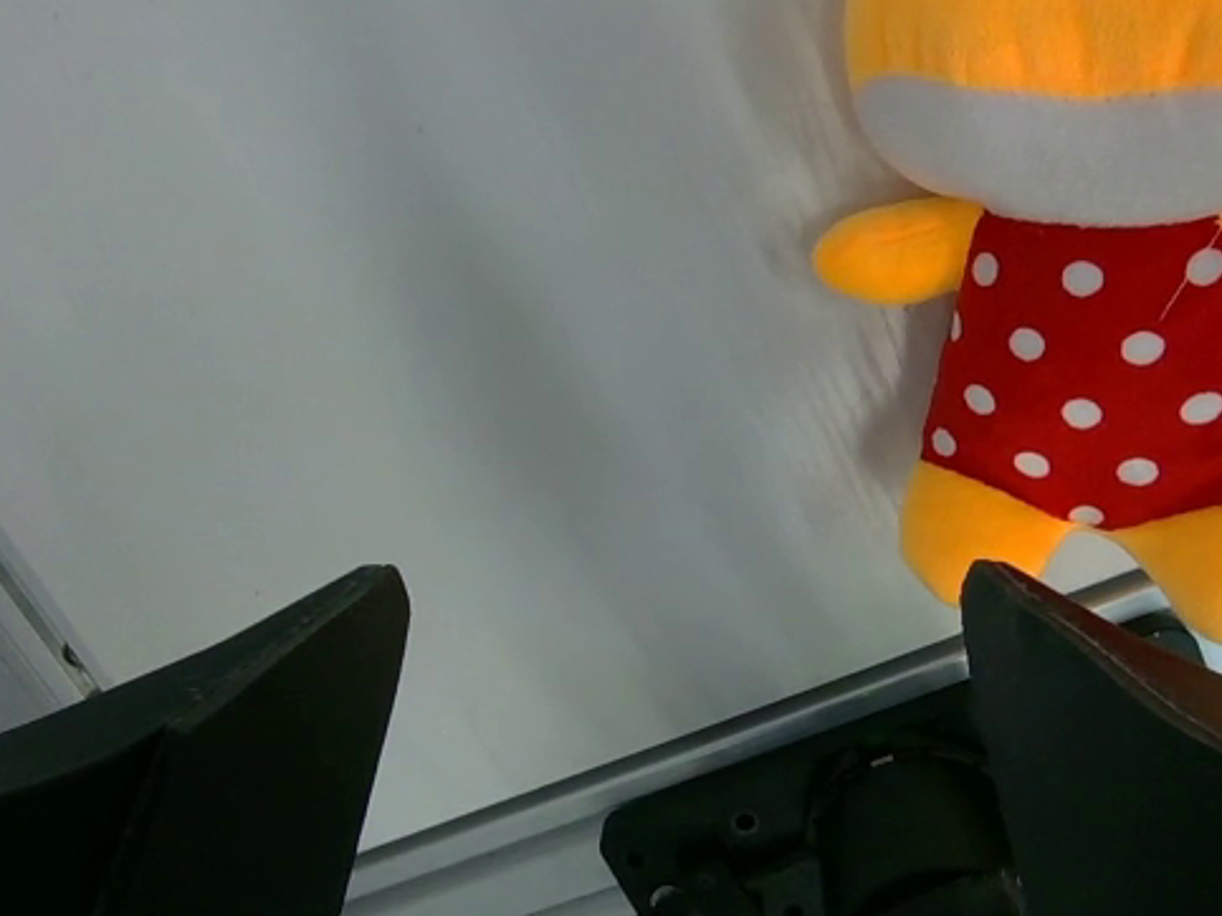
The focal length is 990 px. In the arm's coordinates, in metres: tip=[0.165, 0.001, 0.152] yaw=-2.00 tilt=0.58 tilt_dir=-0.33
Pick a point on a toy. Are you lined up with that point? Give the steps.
Toy: pixel (1111, 49)
Spot straight below the gripper: (719, 386)
Error right in the image ≈ 0.072 m
Error up in the image ≈ 0.080 m
Image right, in the arm's axes = (cos(yaw), sin(yaw)) = (cos(-2.00), sin(-2.00)) = (-0.416, -0.909)
Image up, in the arm's axes = (-sin(yaw), cos(yaw)) = (0.909, -0.416)
Move = error right × image right + error up × image up = 0.072 × (-0.416, -0.909) + 0.080 × (0.909, -0.416) = (0.043, -0.099) m
Goal = tip + move = (0.165, 0.001) + (0.043, -0.099) = (0.208, -0.098) m
Distance to move = √(0.043² + (-0.099)²) = 0.108 m
Lined up (within 0.02 m)? 0.108 ≥ 0.02, so no
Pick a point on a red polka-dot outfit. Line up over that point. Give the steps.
Red polka-dot outfit: pixel (1119, 385)
Spot straight below the gripper: (719, 386)
Error right in the image ≈ 0.090 m
Error up in the image ≈ 0.014 m
Image right, in the arm's axes = (cos(yaw), sin(yaw)) = (cos(-2.00), sin(-2.00)) = (-0.416, -0.909)
Image up, in the arm's axes = (-sin(yaw), cos(yaw)) = (0.909, -0.416)
Move = error right × image right + error up × image up = 0.090 × (-0.416, -0.909) + 0.014 × (0.909, -0.416) = (-0.025, -0.088) m
Goal = tip + move = (0.165, 0.001) + (-0.025, -0.088) = (0.140, -0.087) m
Distance to move = √((-0.025)² + (-0.088)²) = 0.091 m
Lined up before the move (within 0.02 m)? 0.091 ≥ 0.02, so no
